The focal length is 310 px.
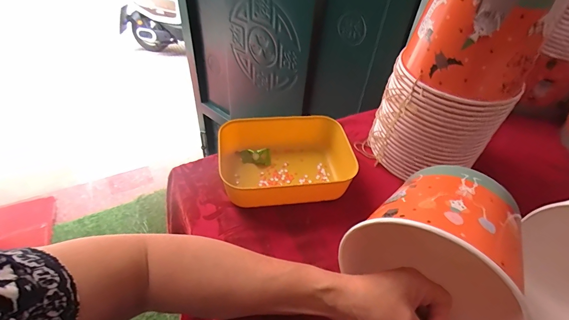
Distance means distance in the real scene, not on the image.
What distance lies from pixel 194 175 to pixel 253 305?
23.4cm

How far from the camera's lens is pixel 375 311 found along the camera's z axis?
285 millimetres

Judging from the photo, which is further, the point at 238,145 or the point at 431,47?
the point at 238,145

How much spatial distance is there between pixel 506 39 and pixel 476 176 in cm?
15.1

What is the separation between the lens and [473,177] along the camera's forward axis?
0.33 meters

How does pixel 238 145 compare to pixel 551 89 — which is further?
pixel 551 89

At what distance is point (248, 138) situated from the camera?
51.3 cm

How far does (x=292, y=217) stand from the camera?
0.43 metres

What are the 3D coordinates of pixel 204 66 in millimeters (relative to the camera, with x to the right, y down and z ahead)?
(-301, -353, 1173)

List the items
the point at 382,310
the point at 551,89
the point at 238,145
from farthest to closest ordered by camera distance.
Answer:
the point at 551,89
the point at 238,145
the point at 382,310

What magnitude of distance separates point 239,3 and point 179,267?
0.77 m

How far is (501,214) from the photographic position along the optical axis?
0.29 meters

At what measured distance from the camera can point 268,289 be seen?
0.31 meters

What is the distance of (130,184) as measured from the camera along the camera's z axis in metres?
1.58

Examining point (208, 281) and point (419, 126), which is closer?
point (208, 281)

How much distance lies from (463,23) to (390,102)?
5.46 inches

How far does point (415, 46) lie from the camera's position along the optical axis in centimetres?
42.3

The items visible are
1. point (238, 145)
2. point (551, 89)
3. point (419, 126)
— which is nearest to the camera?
point (419, 126)

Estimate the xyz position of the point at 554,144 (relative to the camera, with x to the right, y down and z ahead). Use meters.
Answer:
(0.541, -0.030, 0.624)

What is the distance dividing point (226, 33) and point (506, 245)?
0.90 m

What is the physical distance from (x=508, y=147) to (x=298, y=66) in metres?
0.51

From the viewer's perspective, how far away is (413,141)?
459 mm

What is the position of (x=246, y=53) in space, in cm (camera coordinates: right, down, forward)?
(-11.5, -32.2, 93.9)
